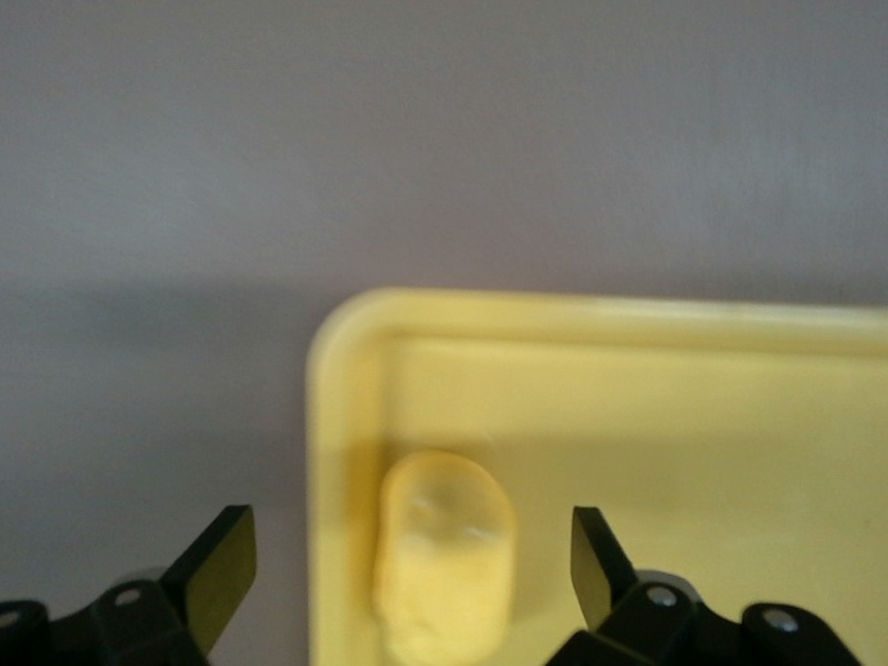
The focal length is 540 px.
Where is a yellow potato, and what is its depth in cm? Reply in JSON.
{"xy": [444, 554], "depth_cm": 21.6}
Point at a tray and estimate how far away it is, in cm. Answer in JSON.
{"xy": [693, 418], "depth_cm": 23.6}
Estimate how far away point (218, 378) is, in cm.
24.8
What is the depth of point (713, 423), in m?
0.237
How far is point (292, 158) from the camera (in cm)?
23.0
